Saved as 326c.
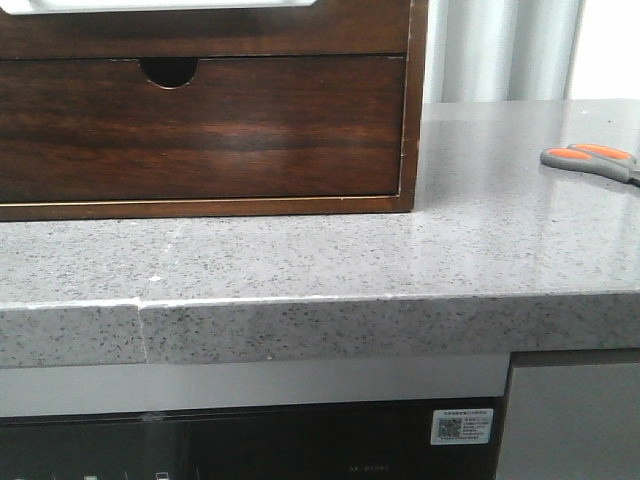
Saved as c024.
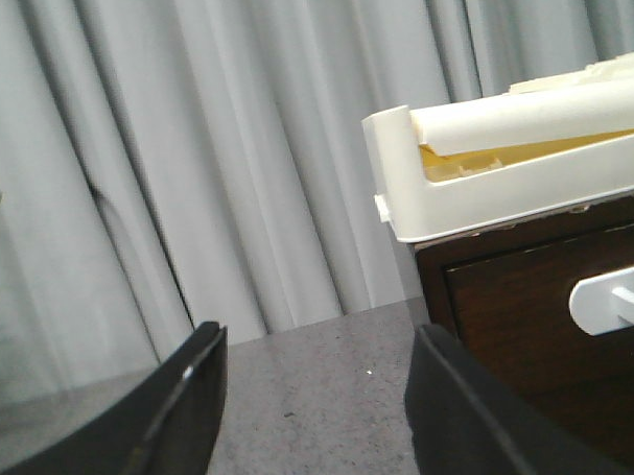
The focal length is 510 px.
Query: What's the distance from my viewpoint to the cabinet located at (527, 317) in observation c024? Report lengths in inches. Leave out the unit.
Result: 10.7
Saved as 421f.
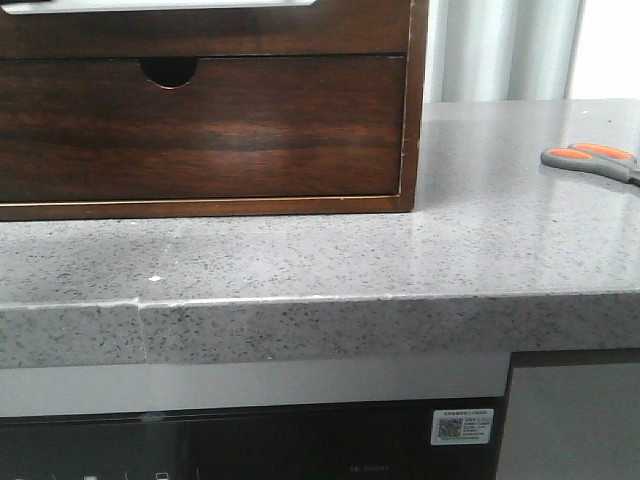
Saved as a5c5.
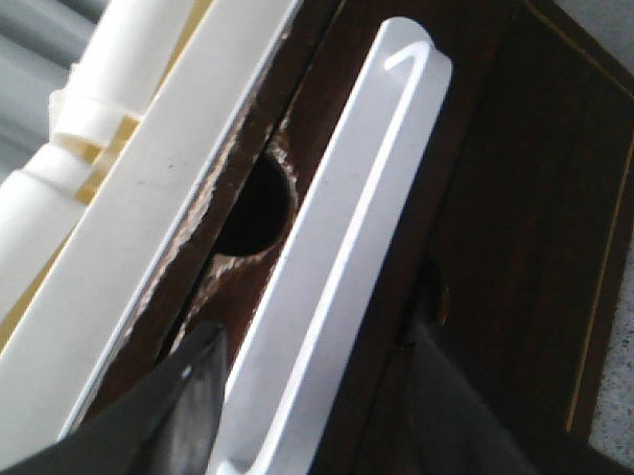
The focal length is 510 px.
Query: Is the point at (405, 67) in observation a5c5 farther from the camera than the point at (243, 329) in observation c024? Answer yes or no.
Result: no
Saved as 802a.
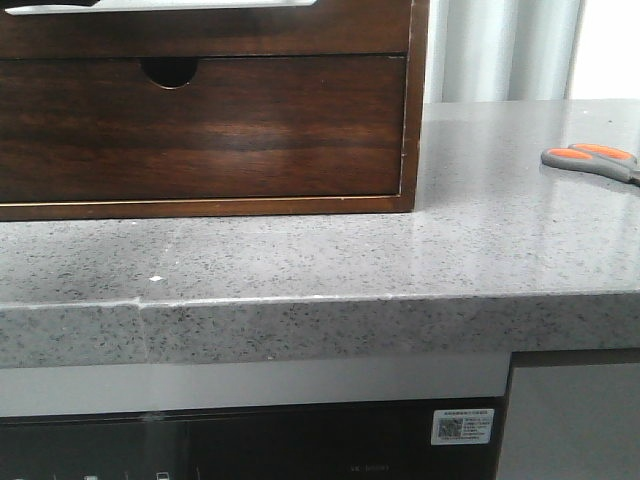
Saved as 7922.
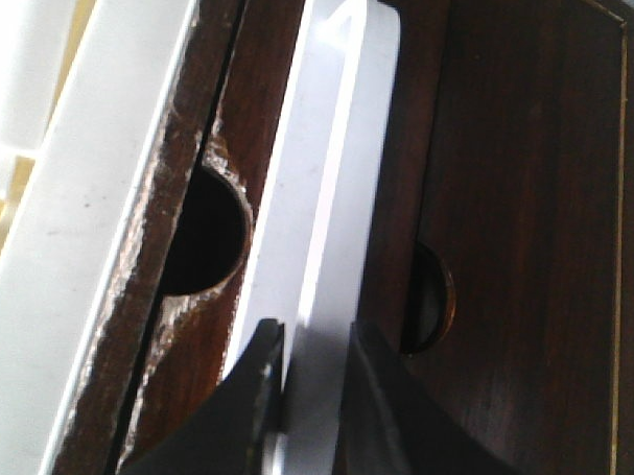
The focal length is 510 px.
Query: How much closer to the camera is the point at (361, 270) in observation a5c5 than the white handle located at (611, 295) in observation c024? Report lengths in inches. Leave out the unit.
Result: 4.2
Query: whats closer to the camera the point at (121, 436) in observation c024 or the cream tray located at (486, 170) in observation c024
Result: point at (121, 436) in observation c024
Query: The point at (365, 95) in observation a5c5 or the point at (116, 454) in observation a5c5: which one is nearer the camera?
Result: point at (116, 454) in observation a5c5
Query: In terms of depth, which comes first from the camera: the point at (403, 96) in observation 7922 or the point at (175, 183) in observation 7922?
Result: point at (175, 183) in observation 7922
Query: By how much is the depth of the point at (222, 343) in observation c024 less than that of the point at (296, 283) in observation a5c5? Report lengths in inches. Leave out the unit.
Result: 2.0
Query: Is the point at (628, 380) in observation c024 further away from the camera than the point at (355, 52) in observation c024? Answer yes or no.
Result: no
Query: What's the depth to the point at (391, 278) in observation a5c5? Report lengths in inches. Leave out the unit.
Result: 7.7
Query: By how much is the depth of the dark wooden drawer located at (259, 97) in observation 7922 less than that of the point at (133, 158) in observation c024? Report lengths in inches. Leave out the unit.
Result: 25.7
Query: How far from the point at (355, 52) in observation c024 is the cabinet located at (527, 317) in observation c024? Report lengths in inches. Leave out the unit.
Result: 24.3
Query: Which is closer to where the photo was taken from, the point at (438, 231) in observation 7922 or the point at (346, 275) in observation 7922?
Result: point at (346, 275) in observation 7922
